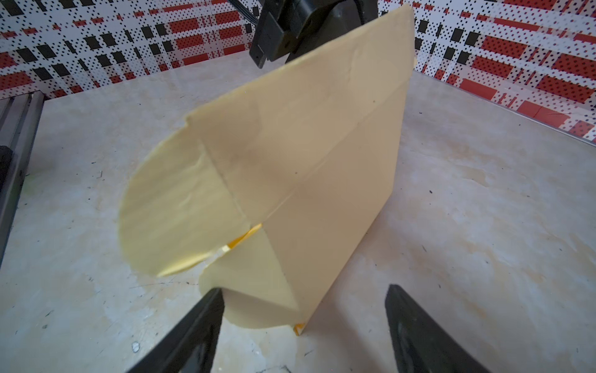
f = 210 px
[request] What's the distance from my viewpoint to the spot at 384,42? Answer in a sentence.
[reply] Along the camera's viewing axis, the spot at 384,42 is 11.5 centimeters out.
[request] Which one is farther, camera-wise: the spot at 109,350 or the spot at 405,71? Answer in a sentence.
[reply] Checking the spot at 109,350 against the spot at 405,71, the farther from the camera turns out to be the spot at 109,350.
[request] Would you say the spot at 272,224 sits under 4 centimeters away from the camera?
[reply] no
